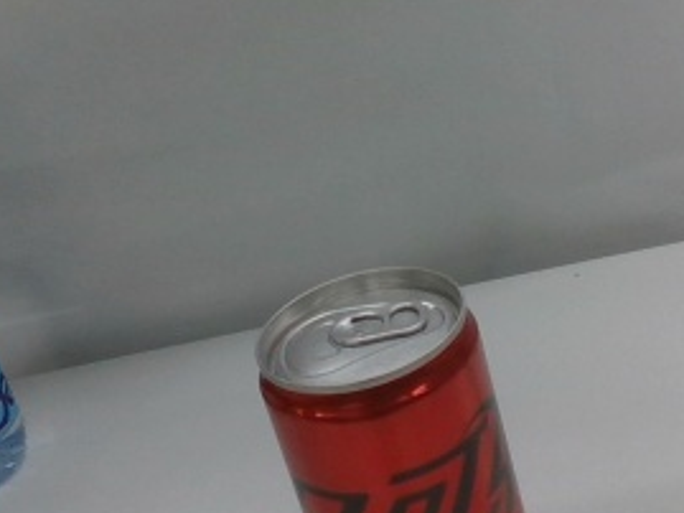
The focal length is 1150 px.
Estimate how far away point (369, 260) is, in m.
0.634
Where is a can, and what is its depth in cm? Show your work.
Position in the image: (375, 377)
Edges: (302, 500), (506, 449)
Size in the image = sqrt((506 - 302)**2 + (500 - 449)**2) = 210 px
Physical size ~ 5.1 cm
Distance = focal length * physical size / size in the image = 1150 * 5.1 / 210 = 27.9 cm
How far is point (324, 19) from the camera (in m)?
0.576
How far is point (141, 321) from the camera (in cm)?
64.6
